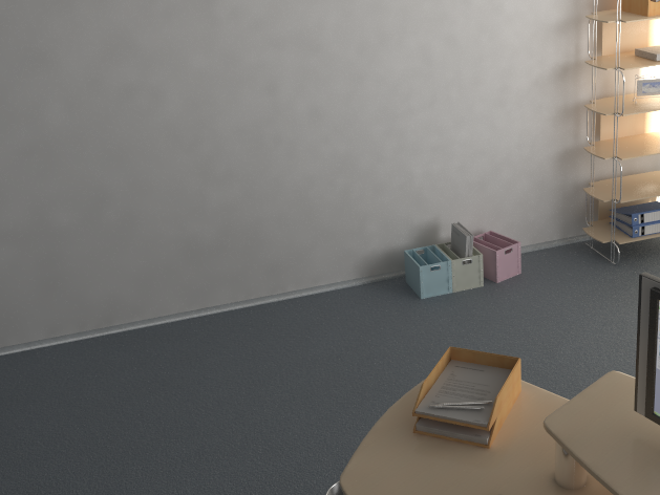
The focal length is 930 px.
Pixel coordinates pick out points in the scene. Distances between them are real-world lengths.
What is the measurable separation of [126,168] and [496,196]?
2095mm

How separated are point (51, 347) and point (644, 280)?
354cm

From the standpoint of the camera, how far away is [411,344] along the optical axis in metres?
4.61

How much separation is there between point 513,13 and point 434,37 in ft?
1.53

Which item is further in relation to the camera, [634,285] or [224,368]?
[634,285]

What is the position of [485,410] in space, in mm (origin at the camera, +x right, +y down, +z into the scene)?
(434, 454, 2605)

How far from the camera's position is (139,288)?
4984mm

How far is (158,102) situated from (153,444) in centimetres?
169

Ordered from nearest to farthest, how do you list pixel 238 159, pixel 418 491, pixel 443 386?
pixel 418 491
pixel 443 386
pixel 238 159

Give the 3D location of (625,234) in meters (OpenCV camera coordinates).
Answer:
(1.70, -0.08, 5.30)

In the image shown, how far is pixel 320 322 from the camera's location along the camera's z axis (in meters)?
4.91

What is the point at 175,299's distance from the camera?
5058mm

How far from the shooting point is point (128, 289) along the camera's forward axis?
16.3 feet

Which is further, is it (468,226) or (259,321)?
(468,226)

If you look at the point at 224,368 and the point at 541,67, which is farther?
the point at 541,67

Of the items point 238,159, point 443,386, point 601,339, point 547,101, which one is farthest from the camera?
point 547,101

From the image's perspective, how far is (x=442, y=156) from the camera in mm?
5171

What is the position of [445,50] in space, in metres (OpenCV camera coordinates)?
(0.62, -1.06, 4.95)

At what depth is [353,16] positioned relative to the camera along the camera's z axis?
4749mm

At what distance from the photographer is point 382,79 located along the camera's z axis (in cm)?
492

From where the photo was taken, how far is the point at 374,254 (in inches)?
208

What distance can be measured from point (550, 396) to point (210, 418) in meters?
1.85

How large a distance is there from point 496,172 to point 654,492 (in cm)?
336
